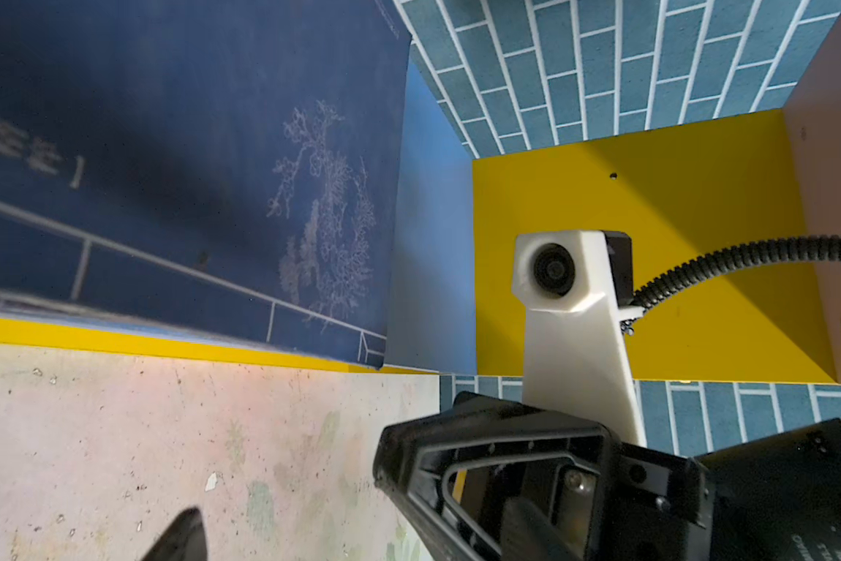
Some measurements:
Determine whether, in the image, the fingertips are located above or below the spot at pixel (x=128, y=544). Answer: above
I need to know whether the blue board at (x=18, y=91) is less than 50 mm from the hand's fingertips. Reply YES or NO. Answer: NO
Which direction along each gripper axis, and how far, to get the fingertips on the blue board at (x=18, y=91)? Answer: left 47 mm; up 74 mm; forward 11 mm
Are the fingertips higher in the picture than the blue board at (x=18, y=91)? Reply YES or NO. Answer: NO
